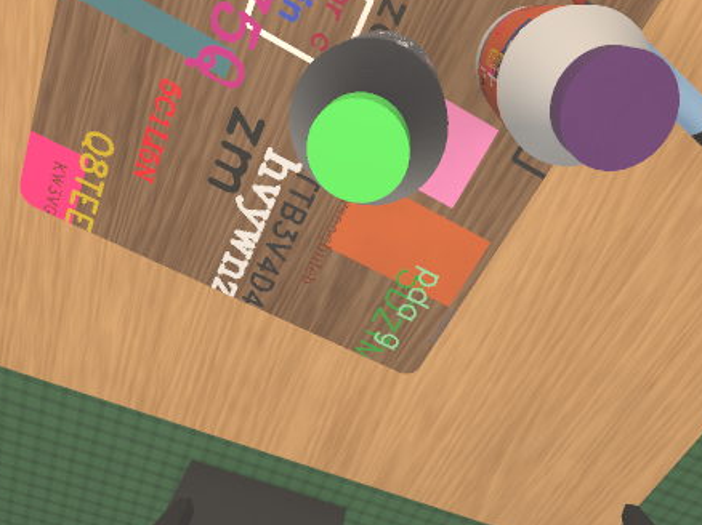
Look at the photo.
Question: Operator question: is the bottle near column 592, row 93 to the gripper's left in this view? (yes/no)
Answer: No

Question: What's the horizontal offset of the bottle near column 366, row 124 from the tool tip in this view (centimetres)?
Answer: 1.3 cm to the left, roughly.

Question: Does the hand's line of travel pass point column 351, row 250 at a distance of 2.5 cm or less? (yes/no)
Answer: No

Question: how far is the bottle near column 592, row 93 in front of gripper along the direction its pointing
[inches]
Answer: Around 3.1 in to go.

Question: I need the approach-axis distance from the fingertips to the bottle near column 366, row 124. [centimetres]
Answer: Approx. 9.4 cm.

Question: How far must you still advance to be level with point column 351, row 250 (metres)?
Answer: Approx. 0.217 m.

